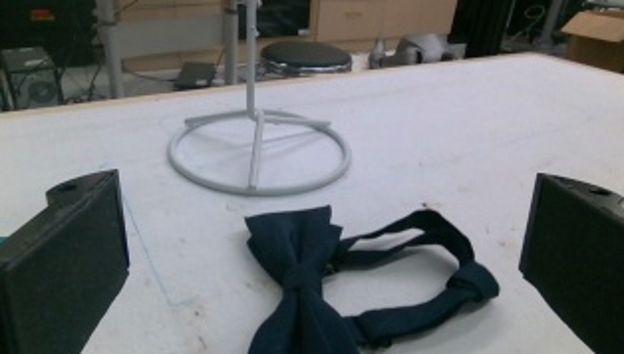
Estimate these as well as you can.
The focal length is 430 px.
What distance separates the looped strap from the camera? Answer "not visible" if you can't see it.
Looks like 16.9 cm.

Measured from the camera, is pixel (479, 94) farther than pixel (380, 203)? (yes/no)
yes

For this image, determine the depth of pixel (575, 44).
Pixel (575, 44) sits about 209.5 cm away.

